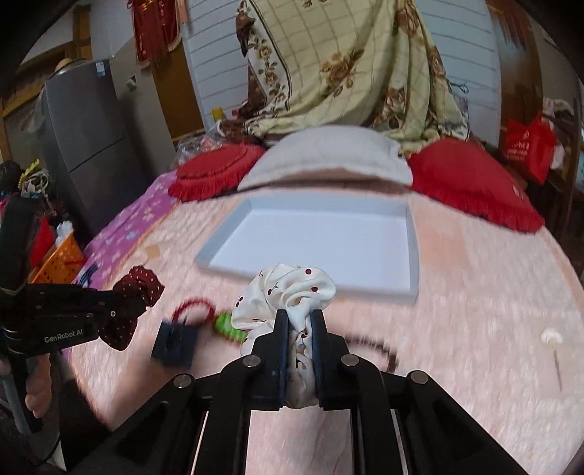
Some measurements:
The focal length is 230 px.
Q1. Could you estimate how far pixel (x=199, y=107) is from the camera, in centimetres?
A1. 108.8

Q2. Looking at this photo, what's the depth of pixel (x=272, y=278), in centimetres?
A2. 14.2

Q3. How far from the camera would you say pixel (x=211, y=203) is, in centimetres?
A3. 55.8

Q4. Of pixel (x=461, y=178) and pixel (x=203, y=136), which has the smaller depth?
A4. pixel (x=461, y=178)

